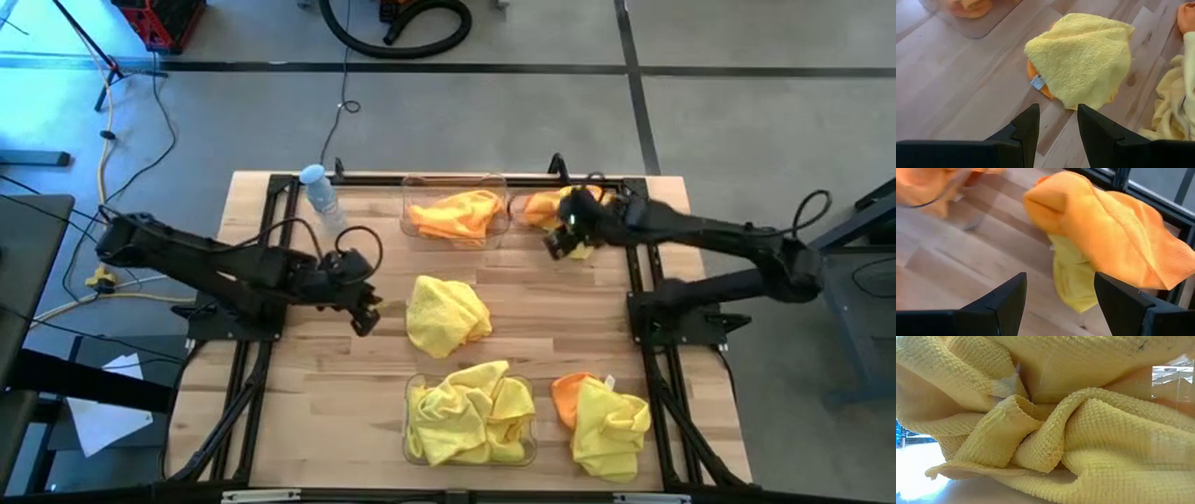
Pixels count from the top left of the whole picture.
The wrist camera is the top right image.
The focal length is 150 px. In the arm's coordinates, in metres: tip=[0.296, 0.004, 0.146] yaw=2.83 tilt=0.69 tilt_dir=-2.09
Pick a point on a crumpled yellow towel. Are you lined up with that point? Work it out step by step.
Crumpled yellow towel: at (1083, 55)
Going straight down, the gripper lands at: (1037, 126)
Gap right in the picture ~ 0.063 m
Gap up in the picture ~ 0.102 m
Picture right, in the arm's axes = (cos(yaw), sin(yaw)) = (cos(2.83), sin(2.83)) = (-0.952, 0.307)
Picture up, in the arm's axes = (-sin(yaw), cos(yaw)) = (-0.307, -0.952)
Move = gap right * picture right + gap up * picture up = 0.063 * (-0.952, 0.307) + 0.102 * (-0.307, -0.952) = (-0.091, -0.078) m
New position = tip + move = (0.296, 0.004) + (-0.091, -0.078) = (0.205, -0.074) m
Length of the move = sqrt((-0.091)**2 + (-0.078)**2) = 0.120 m
Lined up (within 0.02 m)? 0.120 >= 0.02, so no
